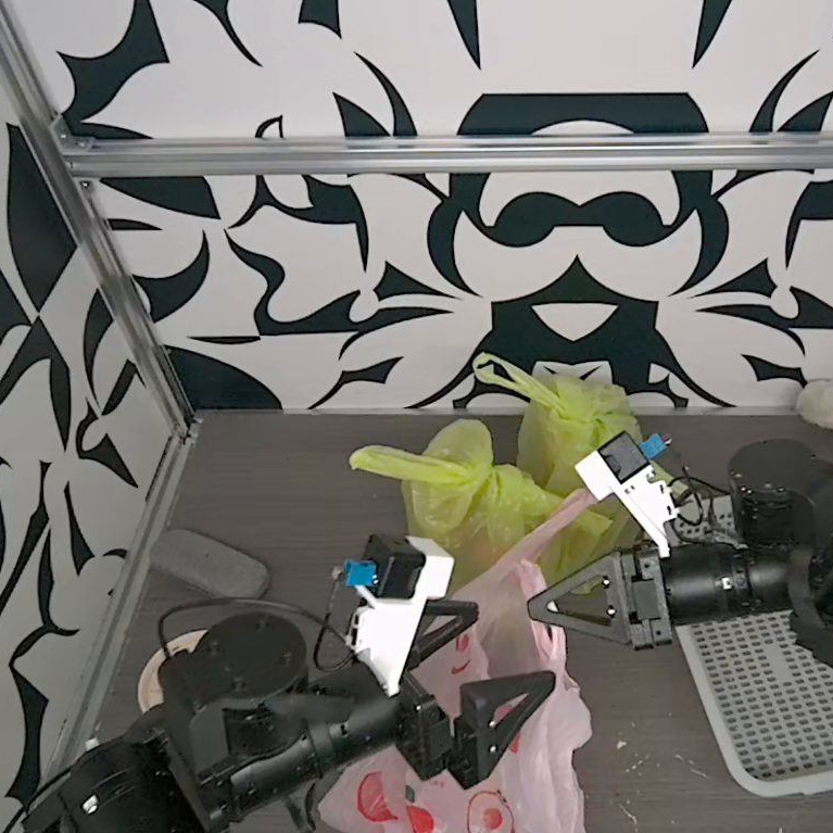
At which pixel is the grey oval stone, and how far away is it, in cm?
(232, 577), 100.8 cm
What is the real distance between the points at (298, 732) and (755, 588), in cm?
30.3
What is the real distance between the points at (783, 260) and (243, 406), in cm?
79.9
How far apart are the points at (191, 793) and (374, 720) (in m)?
0.11
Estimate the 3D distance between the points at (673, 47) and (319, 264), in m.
0.51
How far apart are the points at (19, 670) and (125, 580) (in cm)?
22.1
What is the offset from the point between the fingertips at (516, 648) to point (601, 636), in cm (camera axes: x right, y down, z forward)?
6.0, -0.8, 0.4
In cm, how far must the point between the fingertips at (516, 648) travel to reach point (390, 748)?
11.7
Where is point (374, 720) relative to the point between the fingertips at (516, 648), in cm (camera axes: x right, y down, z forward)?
-8.4, 2.8, -8.2
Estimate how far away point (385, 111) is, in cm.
92.7
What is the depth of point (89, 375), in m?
1.04
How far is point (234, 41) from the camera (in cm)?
86.6
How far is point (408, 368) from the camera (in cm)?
120.0
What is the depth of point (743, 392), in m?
1.25
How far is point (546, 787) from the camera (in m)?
0.64
